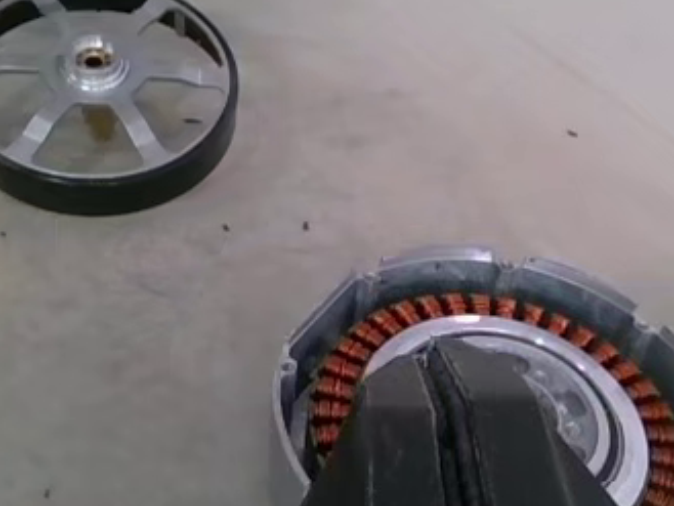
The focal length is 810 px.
[request] The surface at x=449, y=179: how much farther than the surface at x=513, y=318?
[reply] The additional distance from the camera to the surface at x=449, y=179, beyond the surface at x=513, y=318, is 7.2 cm.
[request] The surface at x=457, y=48: how much farther than the surface at x=248, y=445?
[reply] The additional distance from the camera to the surface at x=457, y=48, beyond the surface at x=248, y=445, is 15.5 cm.
[request] The surface at x=453, y=52: how much farther than the surface at x=496, y=220?
[reply] The additional distance from the camera to the surface at x=453, y=52, beyond the surface at x=496, y=220, is 8.2 cm.
[request] What's the depth to the surface at x=640, y=144?
[reply] The z-distance from the camera to the surface at x=640, y=144 is 28.3 cm.
[request] How far are the surface at x=513, y=318 and the surface at x=457, y=48 from each other?
[reply] The actual distance between the surface at x=513, y=318 and the surface at x=457, y=48 is close to 17.2 cm.
[request] Find the real distance, not the image one, between the surface at x=640, y=144 and the surface at x=248, y=445.
[reply] Measured point to point, the surface at x=640, y=144 and the surface at x=248, y=445 are 18.4 cm apart.
[request] Measure the surface at x=496, y=220 to the surface at x=449, y=179, straight line.
[reply] distance from the surface at x=496, y=220 to the surface at x=449, y=179 is roughly 2.3 cm
